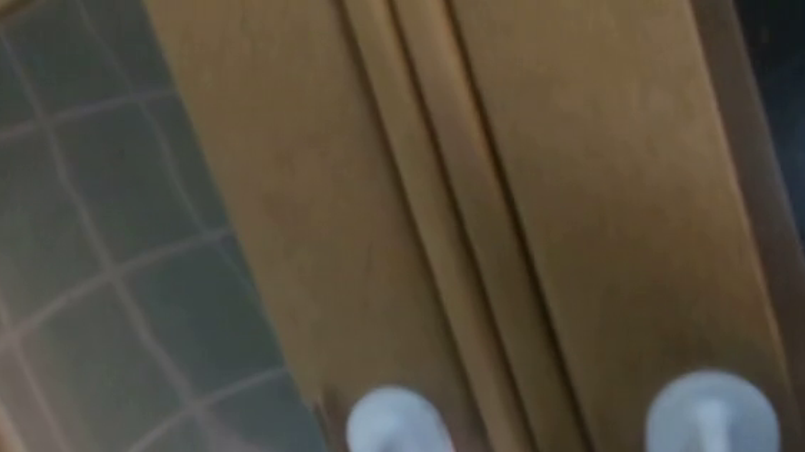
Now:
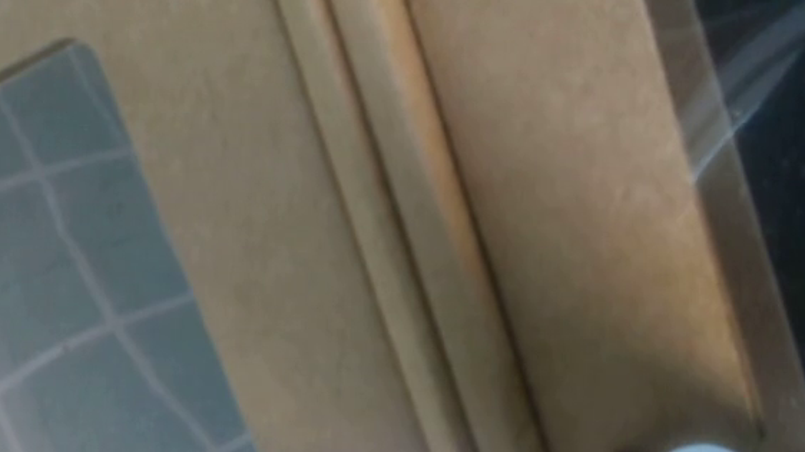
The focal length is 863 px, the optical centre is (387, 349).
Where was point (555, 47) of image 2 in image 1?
out of view
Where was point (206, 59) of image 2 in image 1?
out of view
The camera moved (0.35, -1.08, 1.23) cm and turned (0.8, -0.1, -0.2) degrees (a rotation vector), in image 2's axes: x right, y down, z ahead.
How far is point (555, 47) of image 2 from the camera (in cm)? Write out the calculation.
Same point in image 1: out of view, so can't triangulate
Depth ≈ 10.1 cm
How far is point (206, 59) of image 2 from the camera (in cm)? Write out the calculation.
Same point in image 1: out of view, so can't triangulate
Depth ≈ 10.7 cm
